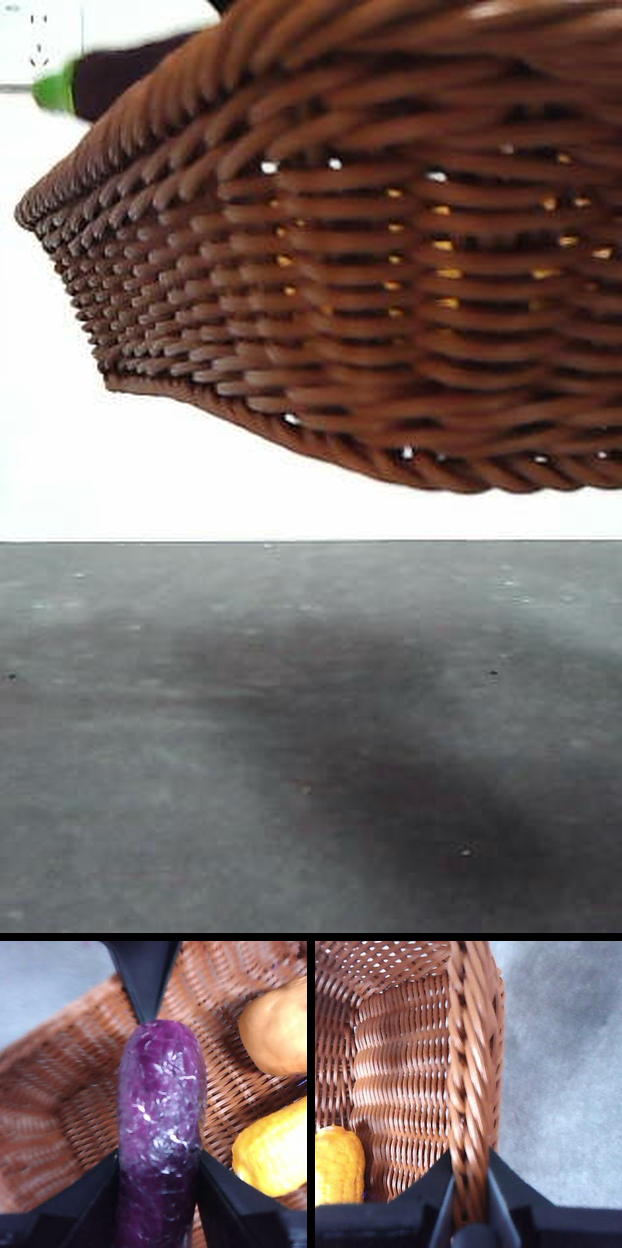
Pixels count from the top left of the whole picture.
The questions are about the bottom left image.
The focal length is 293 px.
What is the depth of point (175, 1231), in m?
0.099
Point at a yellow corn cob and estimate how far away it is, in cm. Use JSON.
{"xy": [299, 1135], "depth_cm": 19.4}
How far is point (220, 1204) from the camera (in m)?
0.085
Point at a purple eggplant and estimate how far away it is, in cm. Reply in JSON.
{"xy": [160, 1135], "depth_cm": 9.3}
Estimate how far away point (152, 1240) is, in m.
0.097
